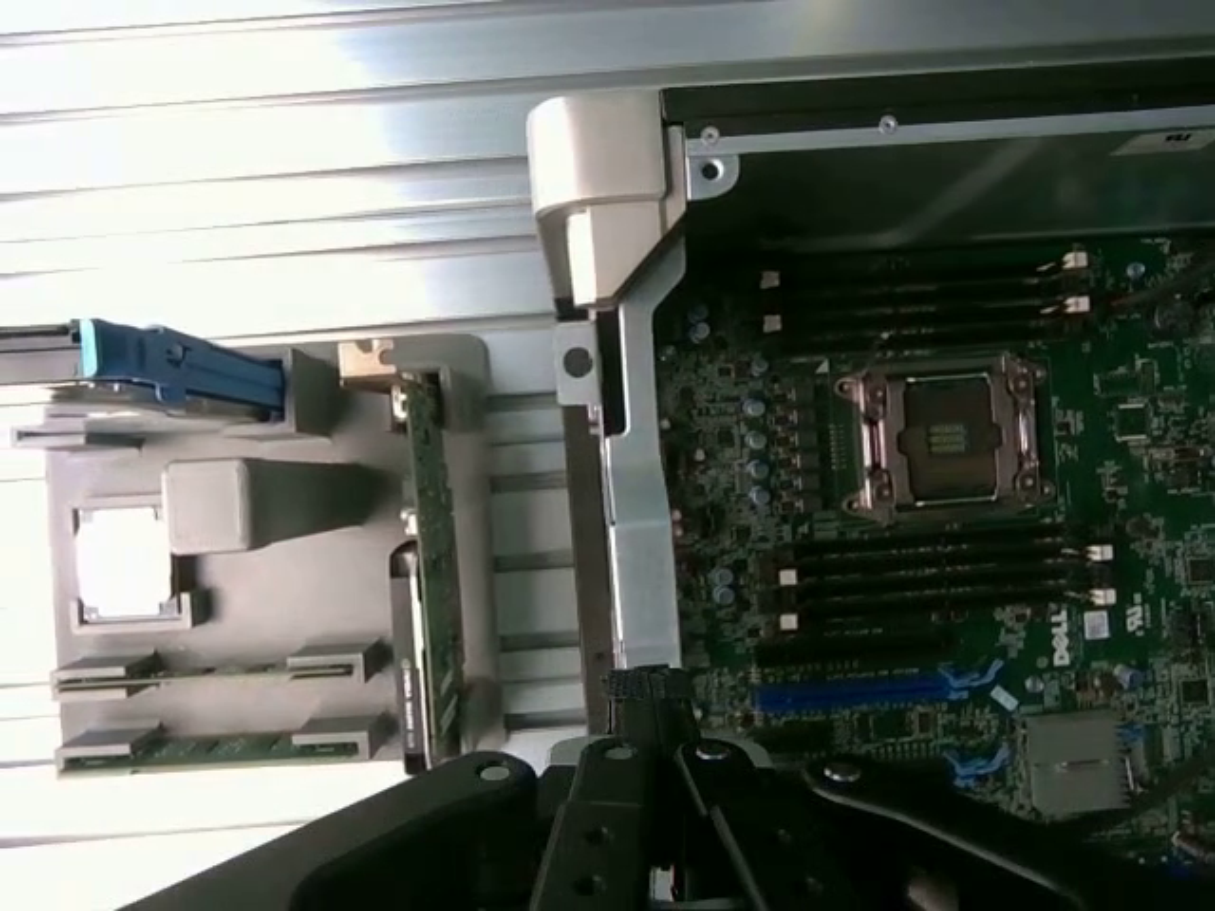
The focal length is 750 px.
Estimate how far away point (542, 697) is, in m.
0.372
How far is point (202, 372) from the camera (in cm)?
26.0
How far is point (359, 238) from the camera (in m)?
0.372
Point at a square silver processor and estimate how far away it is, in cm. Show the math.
Location: (946, 426)
Opposite edges: (860, 444), (1034, 433)
Size in pixels = sqrt((1034 - 860)^2 + (444 - 433)^2) = 174 px
Physical size ≈ 8.4 cm
Depth = focal length * physical size / size in pixels = 750 * 8.4 / 174 = 36.2 cm
